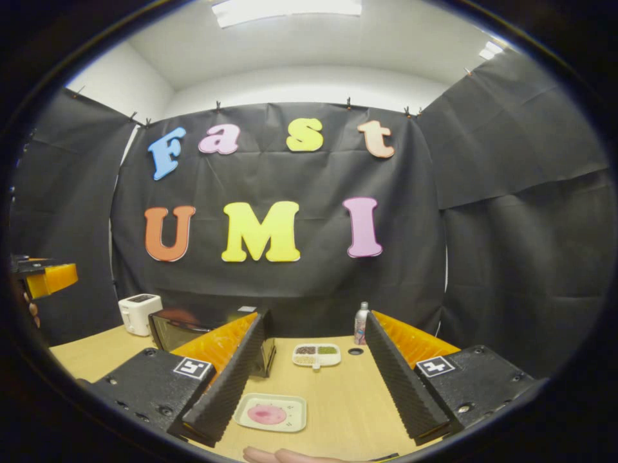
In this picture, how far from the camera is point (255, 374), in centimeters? The distance between the lens and point (255, 374) is 41.0 centimeters.
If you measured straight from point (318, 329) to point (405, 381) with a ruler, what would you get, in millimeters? Point (405, 381) lies at a distance from point (318, 329) of about 886 millimeters.
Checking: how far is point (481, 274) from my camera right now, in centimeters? Looking through the camera, point (481, 274) is about 62.7 centimeters away.
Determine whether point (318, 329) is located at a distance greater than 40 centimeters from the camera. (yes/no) yes
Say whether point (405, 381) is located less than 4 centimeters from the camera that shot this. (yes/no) no
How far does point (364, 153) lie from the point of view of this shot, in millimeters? Point (364, 153) appears at a camera distance of 978 millimeters.
